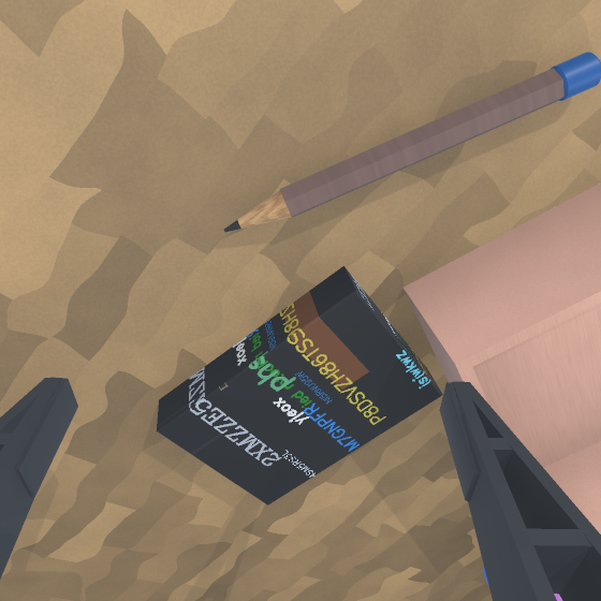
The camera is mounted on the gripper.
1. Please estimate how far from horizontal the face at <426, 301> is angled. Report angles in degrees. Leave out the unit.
90
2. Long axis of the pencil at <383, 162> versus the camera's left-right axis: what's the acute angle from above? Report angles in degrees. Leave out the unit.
21
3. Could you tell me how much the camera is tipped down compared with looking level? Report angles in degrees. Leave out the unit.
56
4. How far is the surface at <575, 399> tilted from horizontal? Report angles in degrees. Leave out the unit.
0
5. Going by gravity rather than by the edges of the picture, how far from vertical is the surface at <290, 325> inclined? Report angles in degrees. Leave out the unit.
0
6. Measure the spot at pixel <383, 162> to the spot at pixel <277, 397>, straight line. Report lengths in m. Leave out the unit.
0.09
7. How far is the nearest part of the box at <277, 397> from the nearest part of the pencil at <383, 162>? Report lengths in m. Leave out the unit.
0.03
